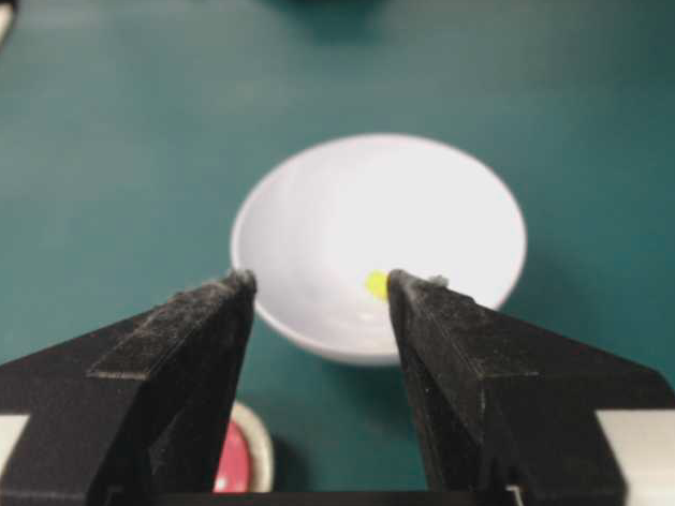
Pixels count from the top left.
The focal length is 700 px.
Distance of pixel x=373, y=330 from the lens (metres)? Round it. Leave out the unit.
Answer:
0.38
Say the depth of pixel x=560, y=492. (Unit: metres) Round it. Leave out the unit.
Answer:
0.08
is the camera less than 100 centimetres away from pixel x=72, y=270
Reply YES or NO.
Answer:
YES
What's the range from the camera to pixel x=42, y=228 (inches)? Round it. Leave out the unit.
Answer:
19
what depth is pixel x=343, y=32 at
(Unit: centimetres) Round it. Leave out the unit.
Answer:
62
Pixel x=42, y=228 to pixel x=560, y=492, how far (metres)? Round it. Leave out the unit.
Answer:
0.46
